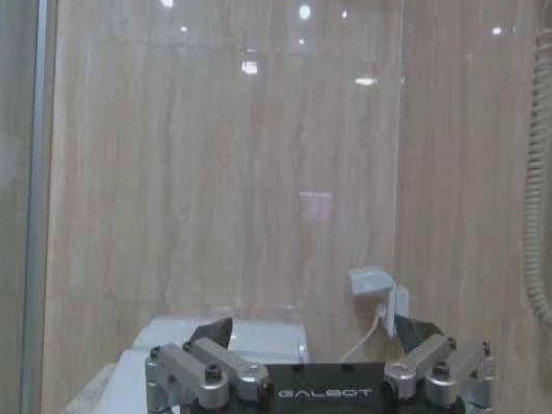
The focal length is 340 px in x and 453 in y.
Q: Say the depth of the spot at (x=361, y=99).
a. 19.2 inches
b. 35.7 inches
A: b.
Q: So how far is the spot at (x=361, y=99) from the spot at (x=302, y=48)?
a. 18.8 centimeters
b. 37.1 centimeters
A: a.
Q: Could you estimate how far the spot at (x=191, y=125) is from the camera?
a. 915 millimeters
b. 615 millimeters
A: a.
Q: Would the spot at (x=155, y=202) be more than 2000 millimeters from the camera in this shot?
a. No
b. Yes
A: a.
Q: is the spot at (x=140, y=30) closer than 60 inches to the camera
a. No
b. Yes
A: b.
